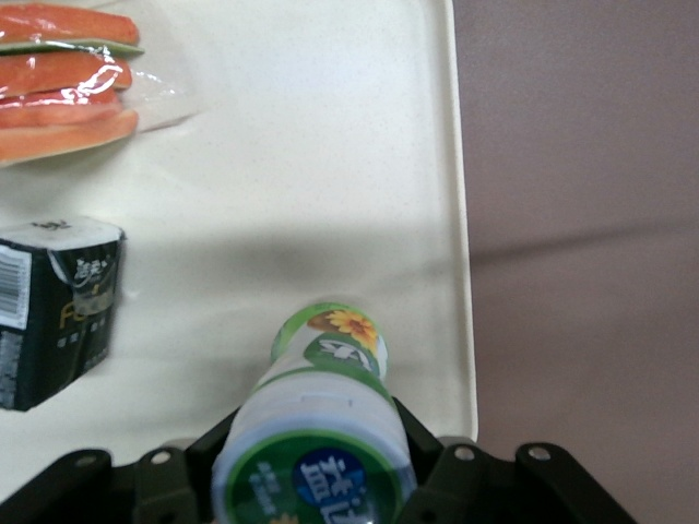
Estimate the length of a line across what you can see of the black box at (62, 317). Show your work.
Real size ≈ 7.5 cm
Edges: (62, 219), (62, 389)
Size in pixels = 389 - 219 = 170 px
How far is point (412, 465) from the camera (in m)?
0.102
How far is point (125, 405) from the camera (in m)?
0.228
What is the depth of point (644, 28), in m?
0.188
